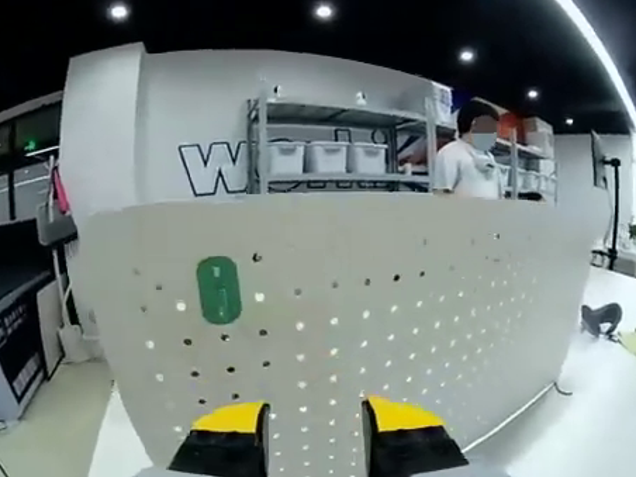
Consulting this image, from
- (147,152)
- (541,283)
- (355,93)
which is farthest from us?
(355,93)

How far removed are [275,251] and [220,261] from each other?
35 millimetres

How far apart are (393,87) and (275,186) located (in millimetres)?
1774

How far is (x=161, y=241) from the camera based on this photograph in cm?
16.0

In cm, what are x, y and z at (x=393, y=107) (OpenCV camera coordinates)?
(82.8, -145.0, 298.8)

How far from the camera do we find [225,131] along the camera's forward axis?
2.397m

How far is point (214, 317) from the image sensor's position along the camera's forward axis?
17.8 cm

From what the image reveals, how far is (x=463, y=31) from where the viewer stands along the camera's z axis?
90.69 inches

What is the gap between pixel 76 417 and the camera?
109.6 cm

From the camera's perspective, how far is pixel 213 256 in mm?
172

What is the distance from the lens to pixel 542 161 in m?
3.650

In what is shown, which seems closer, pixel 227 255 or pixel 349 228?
pixel 227 255

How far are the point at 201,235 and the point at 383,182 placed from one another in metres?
2.978

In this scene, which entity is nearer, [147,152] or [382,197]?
[382,197]

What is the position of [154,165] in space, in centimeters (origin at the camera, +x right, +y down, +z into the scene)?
(-137.6, -64.6, 219.7)

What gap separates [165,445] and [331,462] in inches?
6.37

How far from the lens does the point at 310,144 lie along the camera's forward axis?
2099mm

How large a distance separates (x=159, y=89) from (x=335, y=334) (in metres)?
2.748

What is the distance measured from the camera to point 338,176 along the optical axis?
217.2cm

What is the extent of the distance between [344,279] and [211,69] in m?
2.769

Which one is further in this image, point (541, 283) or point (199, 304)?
point (541, 283)

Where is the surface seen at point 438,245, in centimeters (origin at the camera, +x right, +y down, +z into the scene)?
(9.9, 0.5, 23.2)

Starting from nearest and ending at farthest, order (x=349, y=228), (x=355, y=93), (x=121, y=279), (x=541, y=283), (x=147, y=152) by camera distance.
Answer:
1. (x=121, y=279)
2. (x=349, y=228)
3. (x=541, y=283)
4. (x=147, y=152)
5. (x=355, y=93)
